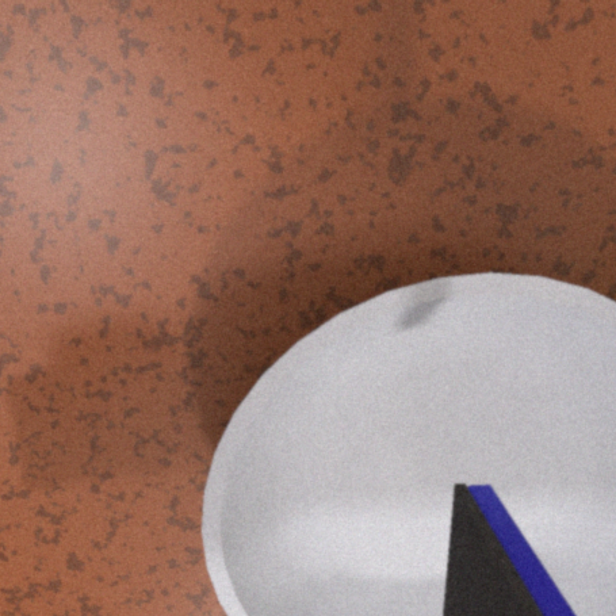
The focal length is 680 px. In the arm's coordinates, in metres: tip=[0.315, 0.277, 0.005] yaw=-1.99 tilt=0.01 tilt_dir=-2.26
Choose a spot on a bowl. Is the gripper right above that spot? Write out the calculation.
Bowl: at (427, 420)
Spot straight below the gripper: (193, 439)
Error right in the image: about 0.042 m
Error up in the image: about 0.004 m
Image right, in the arm's axes = (cos(yaw), sin(yaw)) = (cos(-1.99), sin(-1.99)) = (-0.407, -0.913)
Image up, in the arm's axes = (-sin(yaw), cos(yaw)) = (0.913, -0.407)
Move = error right * image right + error up * image up = 0.042 * (-0.407, -0.913) + 0.004 * (0.913, -0.407) = (-0.013, -0.040) m
Goal = tip + move = (0.315, 0.277) + (-0.013, -0.040) = (0.302, 0.237) m
Length of the move = sqrt((-0.013)^2 + (-0.040)^2) = 0.042 m
Lined up (within 0.02 m)? 0.042 >= 0.02, so no
